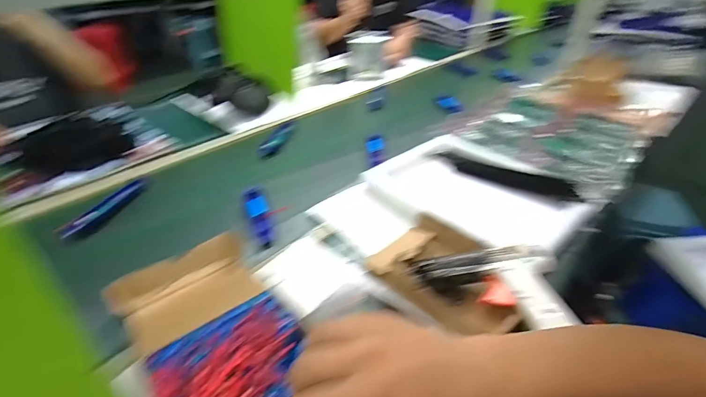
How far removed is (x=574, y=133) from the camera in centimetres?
93.7

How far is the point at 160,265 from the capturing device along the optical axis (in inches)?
21.00

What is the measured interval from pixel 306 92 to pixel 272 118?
0.169 metres

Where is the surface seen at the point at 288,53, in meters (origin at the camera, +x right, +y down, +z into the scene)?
(-0.197, -0.442, 1.086)

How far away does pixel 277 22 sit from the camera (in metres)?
1.031

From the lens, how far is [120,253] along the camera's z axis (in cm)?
71.1

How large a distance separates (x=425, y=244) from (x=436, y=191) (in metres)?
0.230

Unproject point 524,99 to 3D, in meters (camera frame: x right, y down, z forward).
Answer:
(0.532, -0.307, 1.104)

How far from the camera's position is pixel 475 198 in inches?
30.14

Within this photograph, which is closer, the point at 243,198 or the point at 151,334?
the point at 151,334

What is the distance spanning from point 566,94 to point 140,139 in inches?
49.39

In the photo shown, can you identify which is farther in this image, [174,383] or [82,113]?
[82,113]

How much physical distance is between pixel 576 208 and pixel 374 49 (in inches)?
34.82

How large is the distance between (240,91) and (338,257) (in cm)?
63.4

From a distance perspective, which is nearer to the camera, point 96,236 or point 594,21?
point 96,236

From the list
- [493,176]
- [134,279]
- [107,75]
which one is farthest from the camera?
[107,75]

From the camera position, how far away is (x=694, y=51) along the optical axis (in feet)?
5.458

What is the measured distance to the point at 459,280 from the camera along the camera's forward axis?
51.8 cm

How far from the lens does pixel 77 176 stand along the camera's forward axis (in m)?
0.736

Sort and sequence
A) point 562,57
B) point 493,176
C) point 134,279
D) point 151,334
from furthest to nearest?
point 562,57 > point 493,176 > point 134,279 > point 151,334

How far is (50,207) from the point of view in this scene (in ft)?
1.912

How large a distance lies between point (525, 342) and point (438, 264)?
277 millimetres

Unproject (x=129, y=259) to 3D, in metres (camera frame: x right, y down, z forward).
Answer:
(-0.458, 0.126, 0.733)
